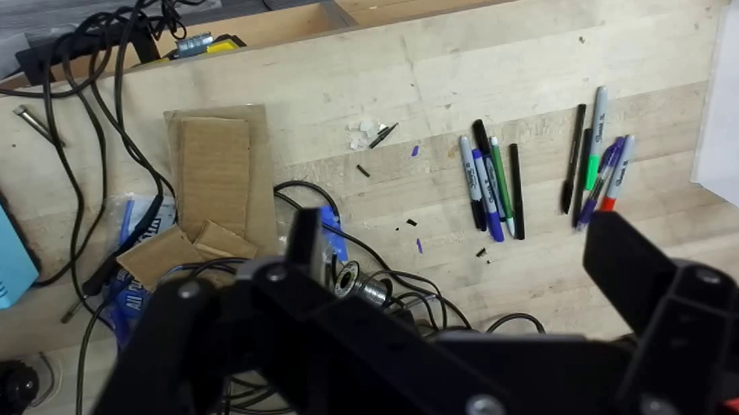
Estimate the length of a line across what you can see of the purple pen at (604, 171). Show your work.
True span ≈ 13.1 cm
Edges: (581, 230), (618, 138)
Span in the image = sqrt((618 - 581)^2 + (230 - 138)^2) = 99 px
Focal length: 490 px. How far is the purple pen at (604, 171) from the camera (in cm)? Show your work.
Distance = focal length * true span / span in the image = 490 * 13.1 / 99 = 64.8 cm
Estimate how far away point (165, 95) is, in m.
0.527
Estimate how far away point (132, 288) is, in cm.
58.9
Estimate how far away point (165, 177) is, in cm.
55.8
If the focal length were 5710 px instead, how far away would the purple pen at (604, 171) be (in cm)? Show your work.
Distance = focal length * true span / span in the image = 5710 * 13.1 / 99 = 755.6 cm
